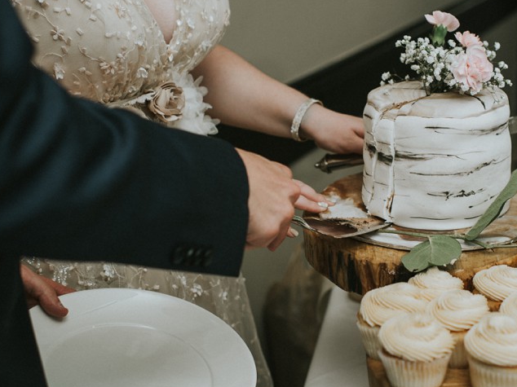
Find the distance between the round white plate at x=141, y=371 and the camera. About 1.16 m
i need the depth for the white cupcake liner at x=504, y=380 About 1.08 m
Would you say the white fondant cake lies more than 2 m from where the camera is? True or false? False
Quick check: how far is the white cupcake liner at x=504, y=380 from the round white plate at x=141, y=371? About 0.35 m
What's the camera's distance to pixel x=410, y=135? About 1.32 m
Compare the depth of pixel x=30, y=122 and pixel x=448, y=109. Which is farther? Pixel x=448, y=109
Compute the depth of pixel x=110, y=340 in camera coordinates. About 1.22 m
